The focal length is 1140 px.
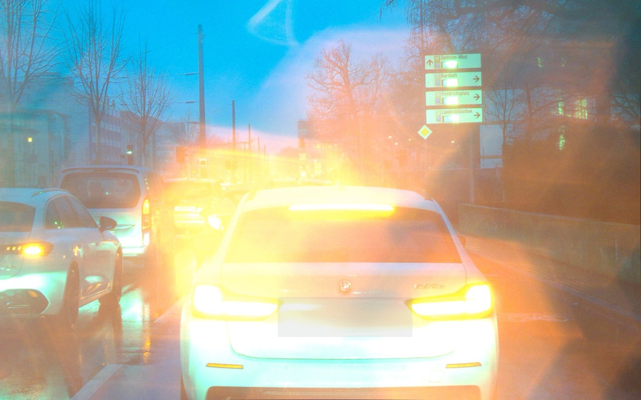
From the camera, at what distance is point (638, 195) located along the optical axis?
1901cm

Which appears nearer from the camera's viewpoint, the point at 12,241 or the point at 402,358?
the point at 402,358

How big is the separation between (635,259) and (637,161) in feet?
14.8

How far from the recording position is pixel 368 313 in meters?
5.92

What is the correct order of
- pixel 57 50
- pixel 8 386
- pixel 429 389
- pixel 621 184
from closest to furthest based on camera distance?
1. pixel 429 389
2. pixel 8 386
3. pixel 621 184
4. pixel 57 50

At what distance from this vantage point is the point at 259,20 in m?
5.94

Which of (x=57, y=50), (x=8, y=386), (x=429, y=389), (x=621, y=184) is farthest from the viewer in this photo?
(x=57, y=50)

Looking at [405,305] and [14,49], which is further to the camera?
[14,49]

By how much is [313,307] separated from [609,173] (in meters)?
15.8

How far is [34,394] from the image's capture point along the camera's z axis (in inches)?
415

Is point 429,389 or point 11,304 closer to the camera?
point 429,389

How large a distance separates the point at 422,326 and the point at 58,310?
5.67m

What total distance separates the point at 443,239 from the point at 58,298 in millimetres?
5713

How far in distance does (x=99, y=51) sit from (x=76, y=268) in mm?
24136

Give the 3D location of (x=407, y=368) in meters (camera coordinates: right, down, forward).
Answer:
(0.46, 0.89, 5.91)

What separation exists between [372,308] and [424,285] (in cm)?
30

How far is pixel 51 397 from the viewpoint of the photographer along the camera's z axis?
10.6m

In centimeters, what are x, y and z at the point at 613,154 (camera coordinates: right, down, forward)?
(535, -76, 2078)

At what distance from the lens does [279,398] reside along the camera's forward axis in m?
5.82

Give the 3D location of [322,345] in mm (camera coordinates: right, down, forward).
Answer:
(20, 763, 5884)

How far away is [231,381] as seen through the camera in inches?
231

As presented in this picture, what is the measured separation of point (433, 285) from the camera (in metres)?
5.91

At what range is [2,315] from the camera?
34.3ft
